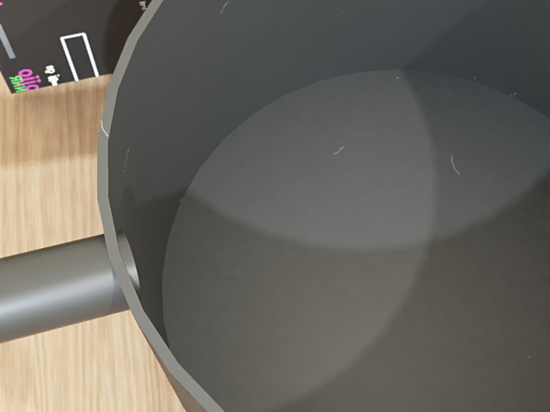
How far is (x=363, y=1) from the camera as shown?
36.0 centimetres

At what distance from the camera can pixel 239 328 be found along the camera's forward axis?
1.177 ft

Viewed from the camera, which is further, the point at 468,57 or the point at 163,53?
the point at 468,57

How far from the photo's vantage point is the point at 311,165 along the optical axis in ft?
1.268

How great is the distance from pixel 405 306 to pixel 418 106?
88 mm

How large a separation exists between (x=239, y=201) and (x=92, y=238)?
0.127 meters

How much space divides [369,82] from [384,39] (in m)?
0.024

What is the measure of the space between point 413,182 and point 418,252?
0.030 m

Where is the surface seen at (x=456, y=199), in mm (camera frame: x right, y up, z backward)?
(72, 3, -380)

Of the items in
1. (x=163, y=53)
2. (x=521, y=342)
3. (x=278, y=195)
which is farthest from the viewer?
(x=278, y=195)

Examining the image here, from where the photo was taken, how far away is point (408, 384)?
0.350 m

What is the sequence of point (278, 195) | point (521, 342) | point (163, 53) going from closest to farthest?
point (163, 53) < point (521, 342) < point (278, 195)

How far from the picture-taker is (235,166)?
386 millimetres

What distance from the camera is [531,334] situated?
1.174 ft

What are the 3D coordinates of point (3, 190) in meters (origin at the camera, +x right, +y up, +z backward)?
(-0.110, 0.006, -0.387)

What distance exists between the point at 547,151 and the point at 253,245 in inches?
4.96

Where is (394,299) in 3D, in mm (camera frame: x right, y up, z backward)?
(45, -36, -363)

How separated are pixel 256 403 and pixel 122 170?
0.110 metres

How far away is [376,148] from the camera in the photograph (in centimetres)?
39.0

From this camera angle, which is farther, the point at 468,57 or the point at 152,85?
the point at 468,57

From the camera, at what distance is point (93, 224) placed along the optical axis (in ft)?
1.251

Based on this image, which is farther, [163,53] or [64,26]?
[64,26]

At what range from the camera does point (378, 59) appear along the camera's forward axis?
397mm
